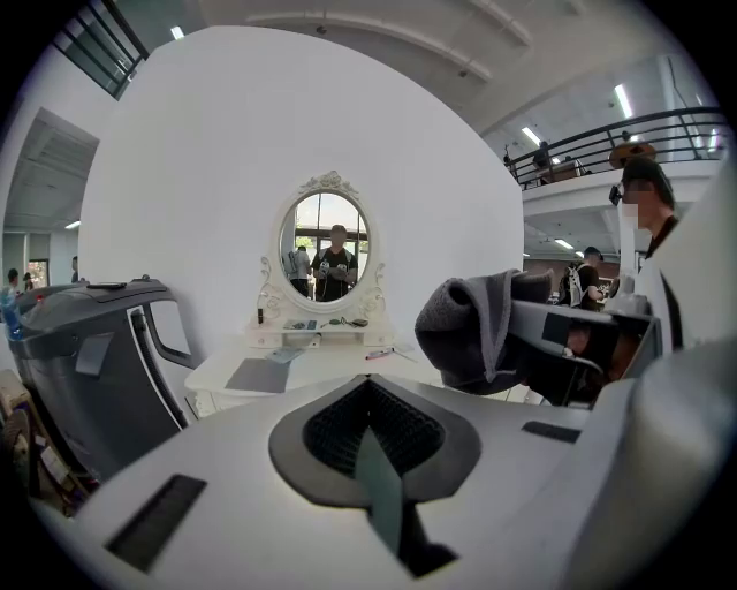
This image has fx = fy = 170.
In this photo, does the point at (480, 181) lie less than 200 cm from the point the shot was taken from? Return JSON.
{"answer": true}
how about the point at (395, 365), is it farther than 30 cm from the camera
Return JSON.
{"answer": true}
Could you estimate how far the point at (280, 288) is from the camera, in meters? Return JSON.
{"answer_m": 0.78}
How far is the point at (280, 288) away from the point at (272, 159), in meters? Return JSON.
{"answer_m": 0.66}
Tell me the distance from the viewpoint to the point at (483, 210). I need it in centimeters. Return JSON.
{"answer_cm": 104}
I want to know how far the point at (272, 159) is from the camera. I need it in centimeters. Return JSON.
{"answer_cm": 68}
